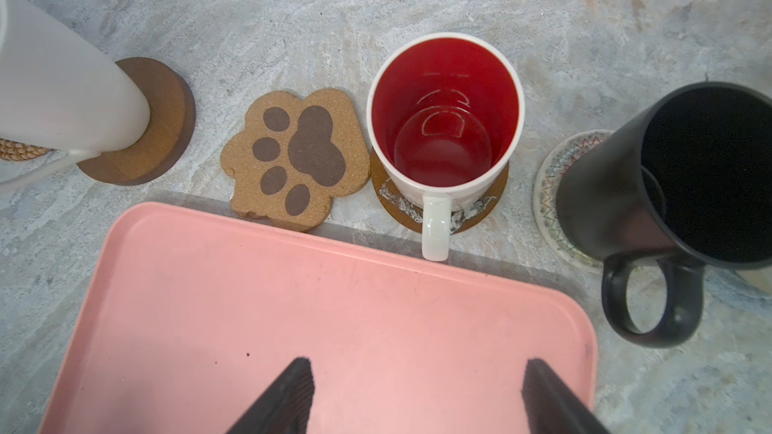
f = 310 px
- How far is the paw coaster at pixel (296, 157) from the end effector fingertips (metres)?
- That's about 0.223 m.
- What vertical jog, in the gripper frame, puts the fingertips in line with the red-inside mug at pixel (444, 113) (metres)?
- You'd move 0.036 m up.
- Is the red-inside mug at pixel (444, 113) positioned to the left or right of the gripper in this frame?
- Right!
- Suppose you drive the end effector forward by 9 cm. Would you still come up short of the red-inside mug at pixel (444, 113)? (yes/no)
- yes
